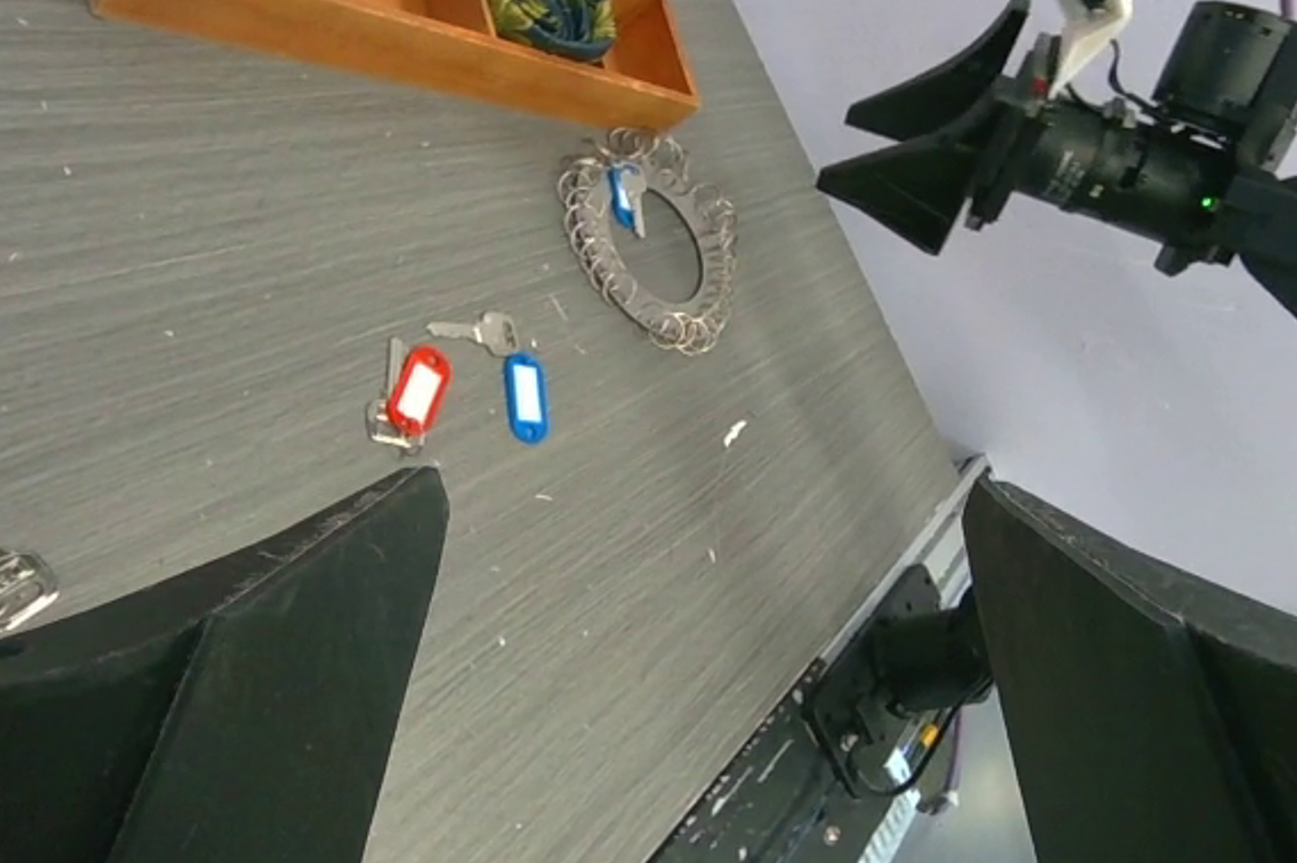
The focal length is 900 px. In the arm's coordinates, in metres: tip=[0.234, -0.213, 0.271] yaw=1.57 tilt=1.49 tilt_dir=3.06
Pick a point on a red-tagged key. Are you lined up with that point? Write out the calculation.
Red-tagged key: pixel (412, 407)
Spot straight below the gripper: (162, 722)
Error right in the image: about 0.059 m
Error up in the image: about 0.148 m
Image right, in the arm's axes = (cos(yaw), sin(yaw)) = (cos(1.57), sin(1.57)) = (0.001, 1.000)
Image up, in the arm's axes = (-sin(yaw), cos(yaw)) = (-1.000, 0.001)
Move = error right * image right + error up * image up = 0.059 * (0.001, 1.000) + 0.148 * (-1.000, 0.001) = (-0.148, 0.059) m
New position = tip + move = (0.234, -0.213) + (-0.148, 0.059) = (0.086, -0.154) m
Length of the move = sqrt((-0.148)^2 + 0.059^2) = 0.159 m
Lined up (within 0.02 m)? 0.159 >= 0.02, so no
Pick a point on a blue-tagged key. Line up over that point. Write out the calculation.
Blue-tagged key: pixel (528, 416)
Spot straight below the gripper: (162, 722)
Error right in the image: about 0.121 m
Error up in the image: about 0.171 m
Image right, in the arm's axes = (cos(yaw), sin(yaw)) = (cos(1.57), sin(1.57)) = (0.001, 1.000)
Image up, in the arm's axes = (-sin(yaw), cos(yaw)) = (-1.000, 0.001)
Move = error right * image right + error up * image up = 0.121 * (0.001, 1.000) + 0.171 * (-1.000, 0.001) = (-0.171, 0.121) m
New position = tip + move = (0.234, -0.213) + (-0.171, 0.121) = (0.063, -0.092) m
Length of the move = sqrt((-0.171)^2 + 0.121^2) = 0.209 m
Lined up already (within 0.02 m)? 0.209 >= 0.02, so no
